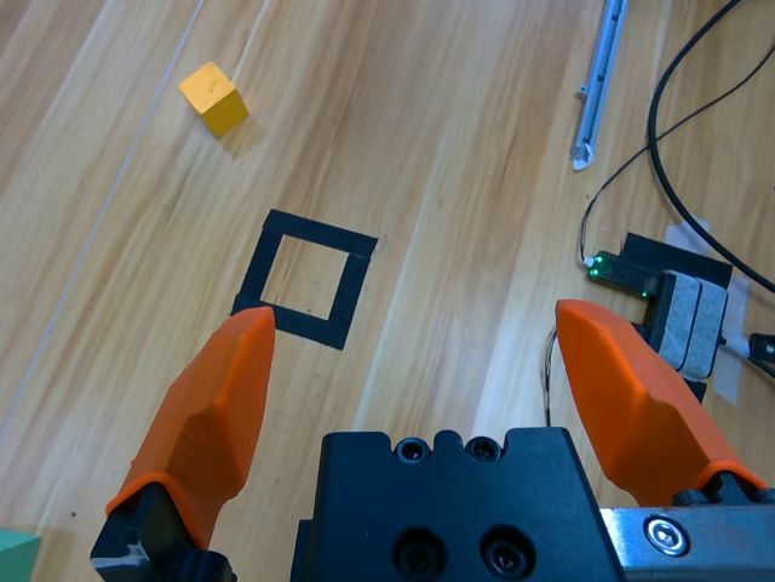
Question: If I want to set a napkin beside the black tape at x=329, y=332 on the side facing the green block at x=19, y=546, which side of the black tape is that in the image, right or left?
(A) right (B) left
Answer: B

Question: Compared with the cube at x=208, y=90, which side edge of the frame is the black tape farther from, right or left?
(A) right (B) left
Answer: B

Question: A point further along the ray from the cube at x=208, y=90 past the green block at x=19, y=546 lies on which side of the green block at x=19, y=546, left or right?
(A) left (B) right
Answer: A

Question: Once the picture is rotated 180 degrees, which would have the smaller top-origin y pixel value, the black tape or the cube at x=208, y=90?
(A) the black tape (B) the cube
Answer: A

